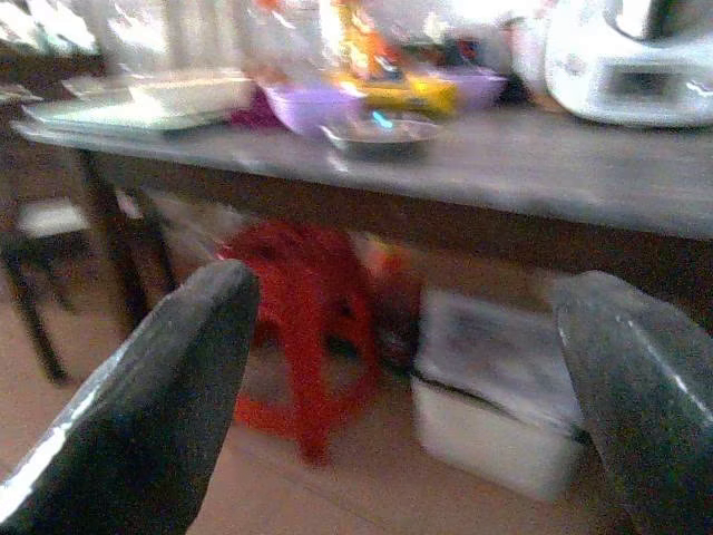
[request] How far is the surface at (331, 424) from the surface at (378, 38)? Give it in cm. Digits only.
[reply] 85.4
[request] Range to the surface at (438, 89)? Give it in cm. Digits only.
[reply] 78.4
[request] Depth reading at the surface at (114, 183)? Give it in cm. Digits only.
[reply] 81.9
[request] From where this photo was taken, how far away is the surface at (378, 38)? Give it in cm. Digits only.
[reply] 95.4
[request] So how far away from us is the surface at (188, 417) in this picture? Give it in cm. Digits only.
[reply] 6.8
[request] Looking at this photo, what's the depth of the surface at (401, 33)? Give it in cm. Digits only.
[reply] 98.1
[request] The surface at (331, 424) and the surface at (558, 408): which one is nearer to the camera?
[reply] surface at (558, 408)
